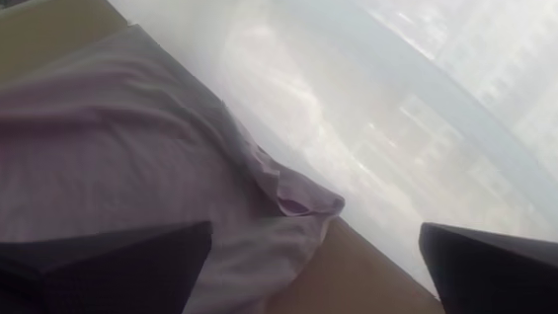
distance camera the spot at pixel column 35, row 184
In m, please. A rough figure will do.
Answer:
0.39 m
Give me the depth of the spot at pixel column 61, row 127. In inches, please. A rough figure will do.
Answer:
18 in
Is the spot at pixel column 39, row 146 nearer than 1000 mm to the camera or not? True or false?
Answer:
True
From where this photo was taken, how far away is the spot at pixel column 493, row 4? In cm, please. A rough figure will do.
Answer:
42 cm
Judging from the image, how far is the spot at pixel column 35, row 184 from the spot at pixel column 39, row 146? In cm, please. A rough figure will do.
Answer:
7 cm
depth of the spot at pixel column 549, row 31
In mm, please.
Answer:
375 mm
